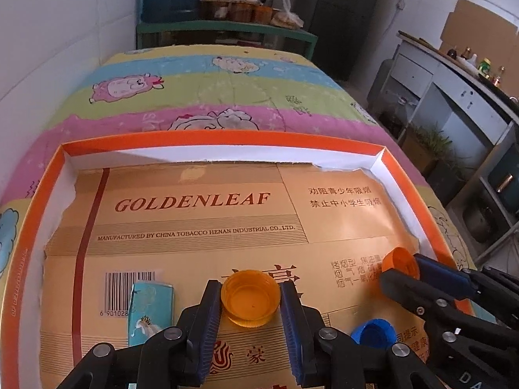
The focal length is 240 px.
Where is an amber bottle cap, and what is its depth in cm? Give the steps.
Position in the image: (250, 301)
Opposite edges: (250, 269), (250, 328)
Apparent size = 328 - 269 = 59 px
Real size ≈ 3.1 cm
Depth = focal length × real size / apparent size = 240 × 3.1 / 59 = 12.6 cm
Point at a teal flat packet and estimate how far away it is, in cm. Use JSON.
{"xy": [151, 309], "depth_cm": 10.6}
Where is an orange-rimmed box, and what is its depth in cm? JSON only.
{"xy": [217, 138], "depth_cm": 17.9}
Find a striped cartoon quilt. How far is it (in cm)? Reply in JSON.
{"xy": [217, 86], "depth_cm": 29.8}
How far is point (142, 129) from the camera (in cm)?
21.5
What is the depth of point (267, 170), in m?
0.199
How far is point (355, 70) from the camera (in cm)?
188.8
